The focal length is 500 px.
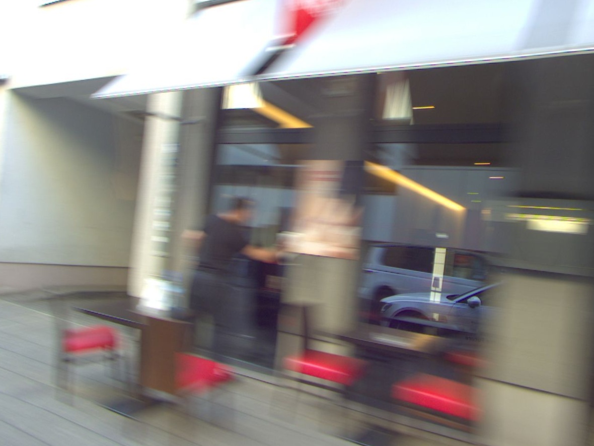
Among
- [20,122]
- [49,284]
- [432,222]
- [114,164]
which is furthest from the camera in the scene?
[432,222]

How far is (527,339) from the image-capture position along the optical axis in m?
3.46

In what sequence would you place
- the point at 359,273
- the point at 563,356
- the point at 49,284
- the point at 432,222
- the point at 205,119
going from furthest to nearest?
the point at 432,222 → the point at 49,284 → the point at 205,119 → the point at 359,273 → the point at 563,356

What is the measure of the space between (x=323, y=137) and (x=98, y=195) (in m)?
5.82

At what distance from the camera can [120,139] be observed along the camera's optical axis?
927cm

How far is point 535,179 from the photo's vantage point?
11.7 ft

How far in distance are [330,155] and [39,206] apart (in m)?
5.70

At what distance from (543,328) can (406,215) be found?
27.6ft

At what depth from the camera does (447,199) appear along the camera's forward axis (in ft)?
44.2

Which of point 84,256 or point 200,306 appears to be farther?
point 84,256

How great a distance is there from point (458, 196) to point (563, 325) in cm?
960

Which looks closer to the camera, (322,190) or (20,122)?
(322,190)

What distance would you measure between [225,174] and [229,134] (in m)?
0.42

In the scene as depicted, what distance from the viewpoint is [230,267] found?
462 centimetres

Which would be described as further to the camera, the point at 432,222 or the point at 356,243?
the point at 432,222

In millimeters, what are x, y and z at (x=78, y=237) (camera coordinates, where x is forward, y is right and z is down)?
(8685, -3775, 254)

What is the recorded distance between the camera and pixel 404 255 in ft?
39.2

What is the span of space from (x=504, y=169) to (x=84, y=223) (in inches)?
289

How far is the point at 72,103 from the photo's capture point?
8.42 meters

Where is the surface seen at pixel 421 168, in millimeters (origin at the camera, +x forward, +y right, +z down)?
(9600, 2389, -1000)

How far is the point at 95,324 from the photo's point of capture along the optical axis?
666cm

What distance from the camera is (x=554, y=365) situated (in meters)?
3.35

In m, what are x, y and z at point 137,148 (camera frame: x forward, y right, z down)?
(9.60, -3.02, -1.34)
